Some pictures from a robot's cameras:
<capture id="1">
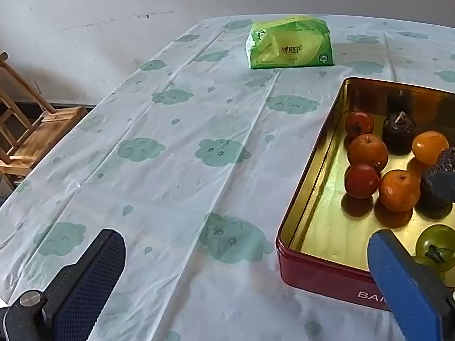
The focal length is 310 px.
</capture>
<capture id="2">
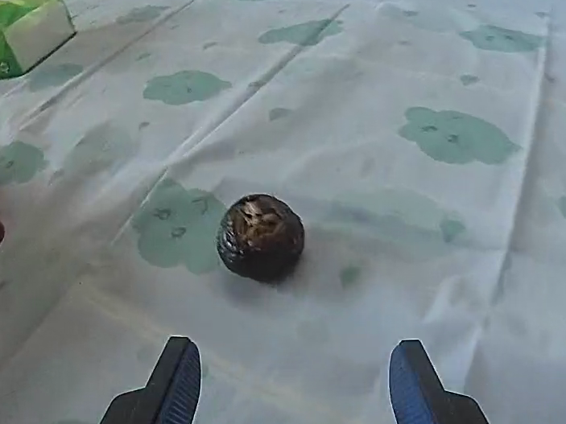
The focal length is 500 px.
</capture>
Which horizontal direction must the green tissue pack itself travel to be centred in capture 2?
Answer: right
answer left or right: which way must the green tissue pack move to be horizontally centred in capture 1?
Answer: left
